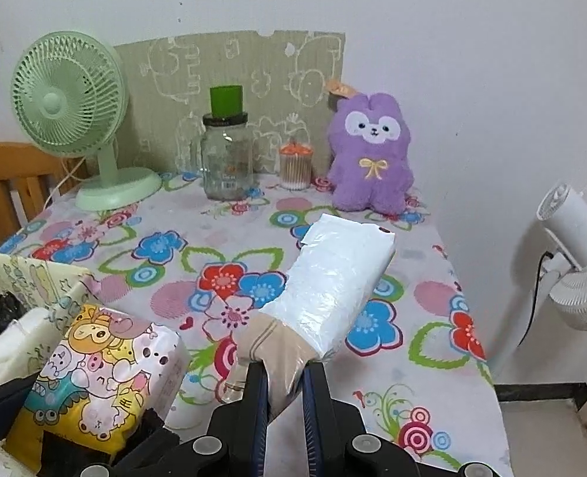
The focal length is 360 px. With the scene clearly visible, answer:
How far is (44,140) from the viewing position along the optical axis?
1.565ft

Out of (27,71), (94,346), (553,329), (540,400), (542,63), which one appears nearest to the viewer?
(94,346)

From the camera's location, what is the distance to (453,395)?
0.275m

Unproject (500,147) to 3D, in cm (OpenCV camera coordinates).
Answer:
(41.9, -19.6, 63.7)

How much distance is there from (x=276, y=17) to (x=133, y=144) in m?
0.395

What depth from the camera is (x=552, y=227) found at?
21.45 inches

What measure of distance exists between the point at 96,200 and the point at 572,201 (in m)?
0.854

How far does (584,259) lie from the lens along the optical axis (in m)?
0.522

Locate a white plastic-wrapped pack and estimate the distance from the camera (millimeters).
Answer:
(328, 285), 137 millimeters

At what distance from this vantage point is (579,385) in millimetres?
968

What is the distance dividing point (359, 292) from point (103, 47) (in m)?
0.517

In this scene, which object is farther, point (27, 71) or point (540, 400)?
point (540, 400)

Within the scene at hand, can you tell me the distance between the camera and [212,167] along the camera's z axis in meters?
0.569

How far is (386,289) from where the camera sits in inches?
16.01

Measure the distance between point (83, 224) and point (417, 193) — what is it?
60.7cm

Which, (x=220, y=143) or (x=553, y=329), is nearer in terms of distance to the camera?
(x=220, y=143)

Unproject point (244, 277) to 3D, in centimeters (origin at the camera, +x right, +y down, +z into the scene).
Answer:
(-5.7, 4.5, 41.7)

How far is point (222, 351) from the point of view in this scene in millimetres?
317
